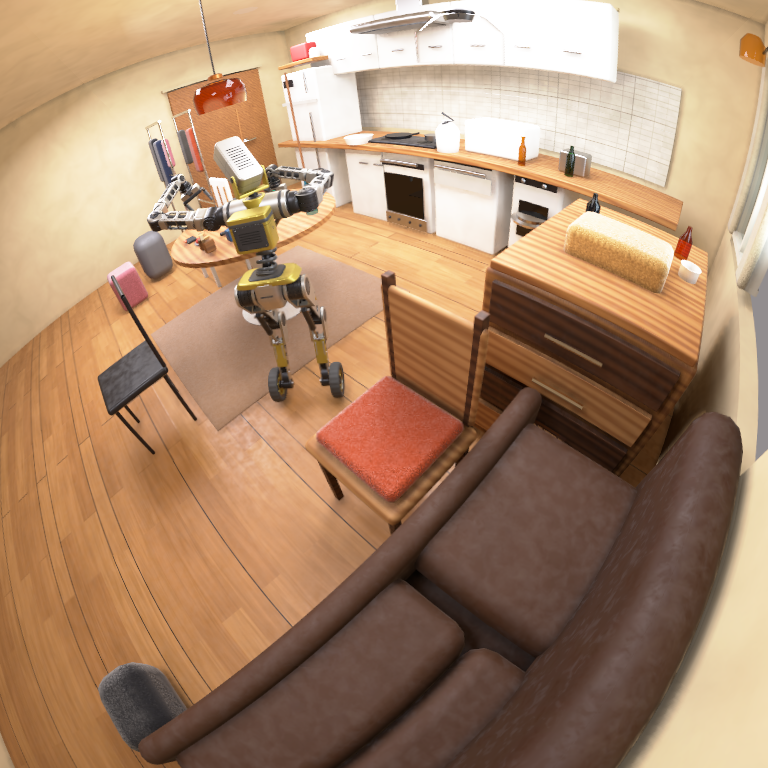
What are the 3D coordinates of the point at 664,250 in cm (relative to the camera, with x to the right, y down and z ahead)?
(103.0, -49.0, 100.1)

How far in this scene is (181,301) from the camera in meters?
3.148

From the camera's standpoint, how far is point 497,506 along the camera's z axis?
1.026 metres

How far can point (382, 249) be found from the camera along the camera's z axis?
3.341m

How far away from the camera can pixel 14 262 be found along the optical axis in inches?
106.33

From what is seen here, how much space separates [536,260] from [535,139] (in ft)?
6.729

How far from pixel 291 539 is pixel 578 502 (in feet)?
4.103

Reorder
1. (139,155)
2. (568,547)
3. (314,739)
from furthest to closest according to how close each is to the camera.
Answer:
(139,155) → (568,547) → (314,739)

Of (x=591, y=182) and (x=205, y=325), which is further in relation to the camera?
(x=205, y=325)

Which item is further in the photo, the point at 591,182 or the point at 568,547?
the point at 591,182

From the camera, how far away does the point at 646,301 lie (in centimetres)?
99.0

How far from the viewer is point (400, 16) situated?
1.911m

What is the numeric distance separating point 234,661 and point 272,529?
67.9 cm

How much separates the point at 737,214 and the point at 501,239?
2.106 meters

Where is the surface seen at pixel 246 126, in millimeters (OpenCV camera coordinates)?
(-2011, -3766, 4155)

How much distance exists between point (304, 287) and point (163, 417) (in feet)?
4.806

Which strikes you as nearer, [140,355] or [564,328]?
[564,328]

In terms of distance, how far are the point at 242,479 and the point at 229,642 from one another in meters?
0.862

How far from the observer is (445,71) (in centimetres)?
281.1

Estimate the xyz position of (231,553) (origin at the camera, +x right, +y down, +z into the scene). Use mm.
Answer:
(-739, 821, 1534)

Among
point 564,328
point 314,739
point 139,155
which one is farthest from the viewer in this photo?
point 139,155

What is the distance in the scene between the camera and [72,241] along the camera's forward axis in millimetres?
3250

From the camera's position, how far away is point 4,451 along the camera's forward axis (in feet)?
6.699
